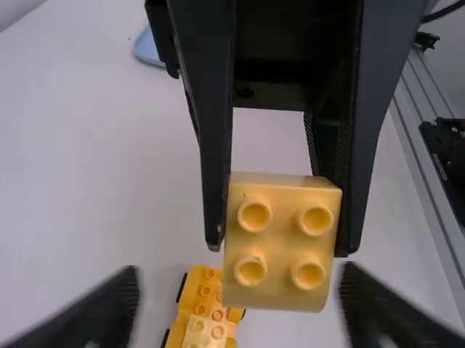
[request] I'm curious how wide the yellow block is. Measure in centimetres. Number only.
[reply] 3.2
[request] Estimate the camera's range to the yellow block. Measure in centimetres. Number only.
[reply] 8.0
